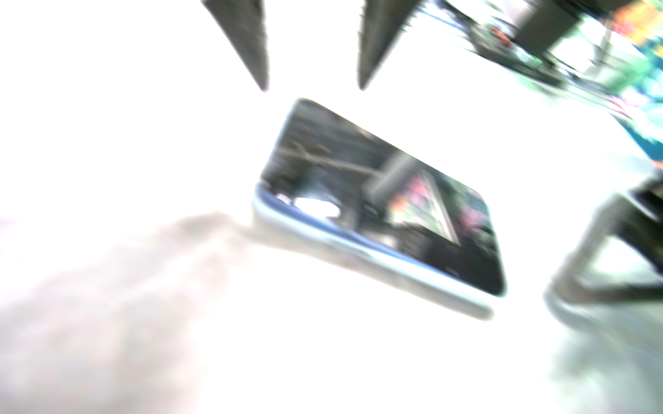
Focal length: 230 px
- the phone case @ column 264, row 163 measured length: 14.9 centimeters
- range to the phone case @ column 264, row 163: 12.2 centimeters
